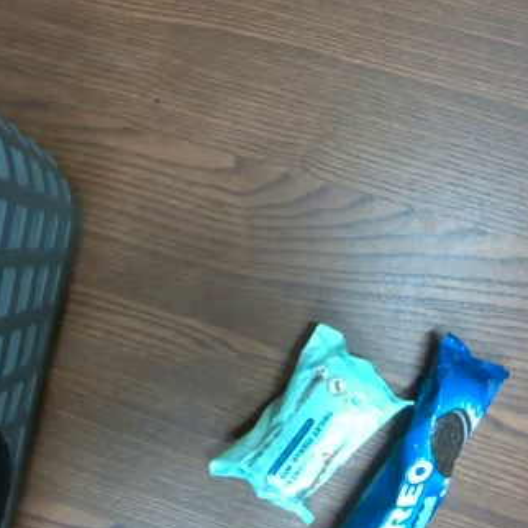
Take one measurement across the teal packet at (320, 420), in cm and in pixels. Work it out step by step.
Actual size ≈ 11.5 cm
Opposite edges: (261, 496), (366, 362)
Apparent size = √((366 − 261)² + (496 − 362)²) = 170 px
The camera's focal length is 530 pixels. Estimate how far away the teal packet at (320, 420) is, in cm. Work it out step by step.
Distance = focal length × actual size ÷ apparent size = 530 × 11.5 ÷ 170 = 35.9 cm
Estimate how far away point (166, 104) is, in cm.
39.2
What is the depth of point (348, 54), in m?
0.387
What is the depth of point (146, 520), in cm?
39.7
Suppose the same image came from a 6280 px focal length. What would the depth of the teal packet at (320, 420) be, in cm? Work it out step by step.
Distance = focal length × actual size ÷ apparent size = 6280 × 11.5 ÷ 170 = 424.8 cm
